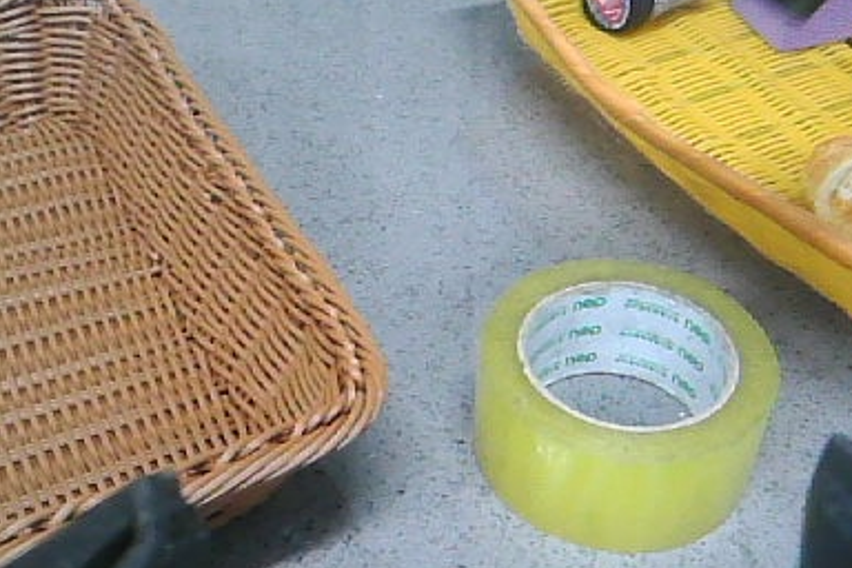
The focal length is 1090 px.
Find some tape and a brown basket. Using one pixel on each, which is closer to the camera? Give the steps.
Tape: pixel (611, 487), depth ≈ 36.6 cm
Brown basket: pixel (74, 300), depth ≈ 44.8 cm
Depths: 36.6 < 44.8
Closer to the camera: tape
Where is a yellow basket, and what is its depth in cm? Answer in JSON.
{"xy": [731, 112], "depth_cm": 62.1}
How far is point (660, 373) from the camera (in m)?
0.45
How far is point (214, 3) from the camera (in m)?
0.69
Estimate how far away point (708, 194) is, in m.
0.49
